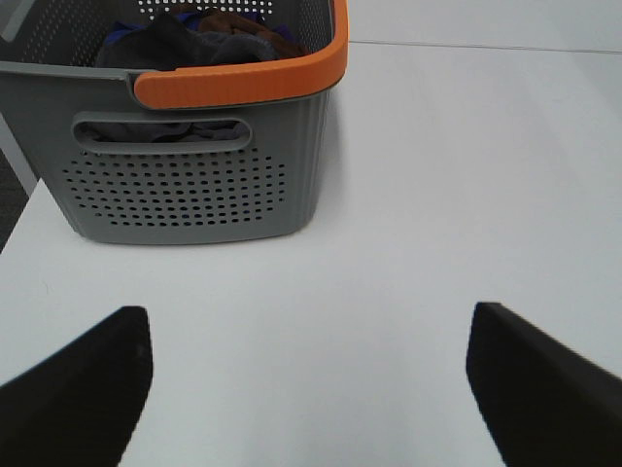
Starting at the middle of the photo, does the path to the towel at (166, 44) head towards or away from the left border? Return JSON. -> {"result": "towards"}
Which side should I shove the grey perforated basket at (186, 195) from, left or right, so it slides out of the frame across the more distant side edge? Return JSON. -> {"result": "left"}
